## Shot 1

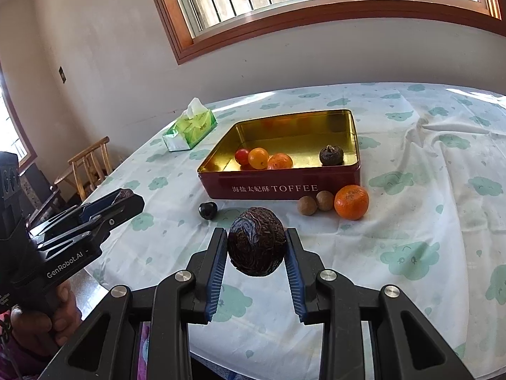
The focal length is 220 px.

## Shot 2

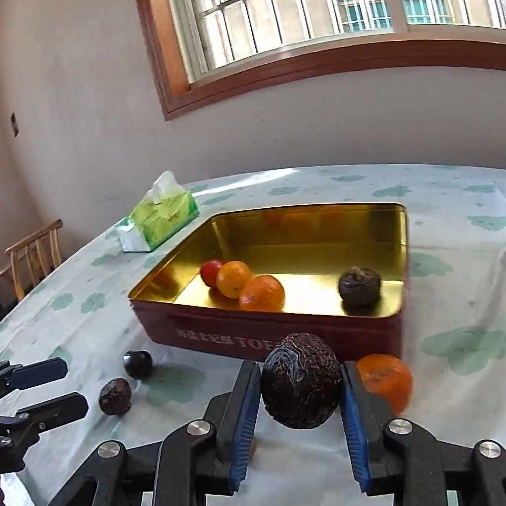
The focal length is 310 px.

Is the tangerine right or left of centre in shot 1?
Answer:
Right.
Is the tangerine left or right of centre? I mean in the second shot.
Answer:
Right.
